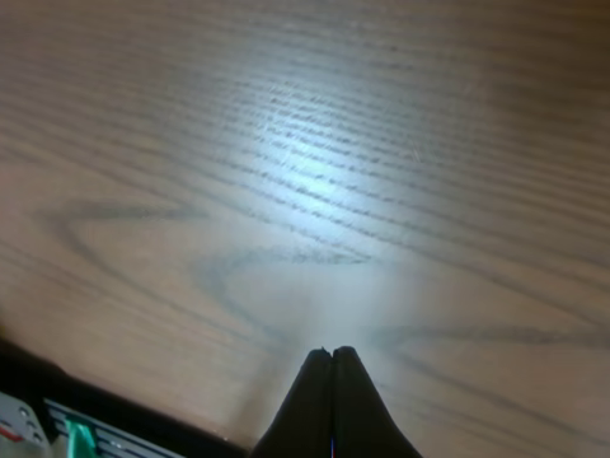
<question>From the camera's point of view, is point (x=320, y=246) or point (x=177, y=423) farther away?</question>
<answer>Point (x=177, y=423).</answer>
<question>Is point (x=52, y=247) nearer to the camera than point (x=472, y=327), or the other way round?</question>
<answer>Point (x=472, y=327).</answer>
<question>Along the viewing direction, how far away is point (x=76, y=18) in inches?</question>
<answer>6.5 inches.</answer>
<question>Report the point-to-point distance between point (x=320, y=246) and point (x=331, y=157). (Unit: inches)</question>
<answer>1.7 inches.</answer>
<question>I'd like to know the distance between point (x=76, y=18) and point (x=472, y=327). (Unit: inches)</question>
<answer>8.1 inches.</answer>
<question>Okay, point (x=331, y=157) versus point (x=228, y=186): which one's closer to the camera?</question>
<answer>Point (x=331, y=157).</answer>
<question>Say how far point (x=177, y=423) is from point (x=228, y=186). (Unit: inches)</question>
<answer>8.9 inches.</answer>
